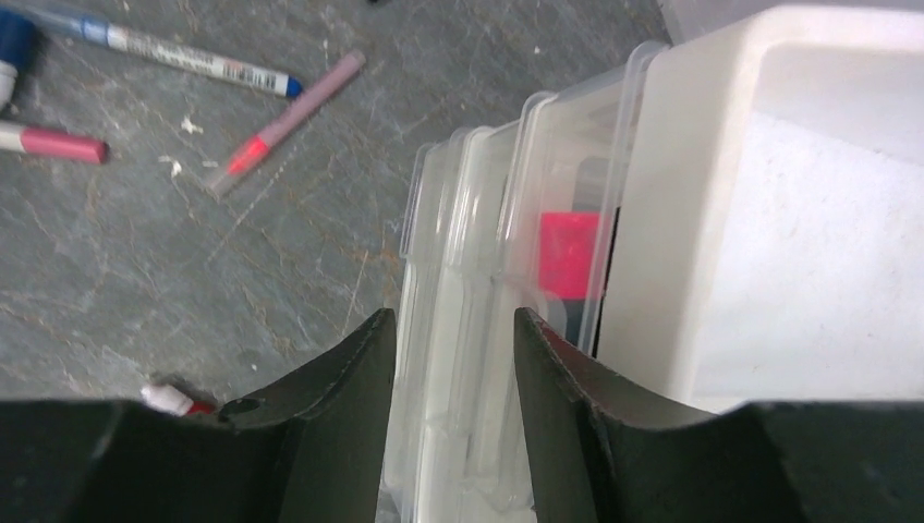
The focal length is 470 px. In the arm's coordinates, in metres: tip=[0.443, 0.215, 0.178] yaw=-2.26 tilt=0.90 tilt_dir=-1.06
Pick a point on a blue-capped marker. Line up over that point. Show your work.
Blue-capped marker: at (78, 24)
Where the gripper would land: (349, 274)
Offset right in the image ≈ -0.132 m
Offset up in the image ≈ 0.130 m
Image right, in the arm's axes = (cos(yaw), sin(yaw)) = (cos(-2.26), sin(-2.26)) = (-0.636, -0.772)
Image up, in the arm's axes = (-sin(yaw), cos(yaw)) = (0.772, -0.636)
Move = offset right × image right + offset up × image up = -0.132 × (-0.636, -0.772) + 0.130 × (0.772, -0.636) = (0.184, 0.019) m
Goal = tip + move = (0.443, 0.215) + (0.184, 0.019) = (0.627, 0.234) m
Distance to move = √(0.184² + 0.019²) = 0.185 m
Lined up already (within 0.02 m)? 0.185 ≥ 0.02, so no
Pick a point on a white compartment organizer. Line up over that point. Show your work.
White compartment organizer: at (765, 296)
Where the gripper would land: (349, 274)
Offset right in the image ≈ 0.100 m
Offset up in the image ≈ 0.005 m, after correcting for the viewing angle (in raw pixels, the point is below the landing spot)
Image right, in the arm's axes = (cos(yaw), sin(yaw)) = (cos(-2.26), sin(-2.26)) = (-0.636, -0.772)
Image up, in the arm's axes = (-sin(yaw), cos(yaw)) = (0.772, -0.636)
Move = offset right × image right + offset up × image up = 0.100 × (-0.636, -0.772) + 0.005 × (0.772, -0.636) = (-0.060, -0.080) m
Goal = tip + move = (0.443, 0.215) + (-0.060, -0.080) = (0.383, 0.135) m
Distance to move = √((-0.060)² + (-0.080)²) = 0.100 m
Lined up already (within 0.02 m)? 0.100 ≥ 0.02, so no
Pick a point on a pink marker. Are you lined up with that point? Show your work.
Pink marker: at (258, 146)
Where the gripper would land: (349, 274)
Offset right in the image ≈ -0.052 m
Offset up in the image ≈ 0.075 m
Image right, in the arm's axes = (cos(yaw), sin(yaw)) = (cos(-2.26), sin(-2.26)) = (-0.636, -0.772)
Image up, in the arm's axes = (-sin(yaw), cos(yaw)) = (0.772, -0.636)
Move = offset right × image right + offset up × image up = -0.052 × (-0.636, -0.772) + 0.075 × (0.772, -0.636) = (0.091, -0.008) m
Goal = tip + move = (0.443, 0.215) + (0.091, -0.008) = (0.534, 0.207) m
Distance to move = √(0.091² + (-0.008)²) = 0.091 m
Lined up (within 0.02 m)? 0.091 ≥ 0.02, so no
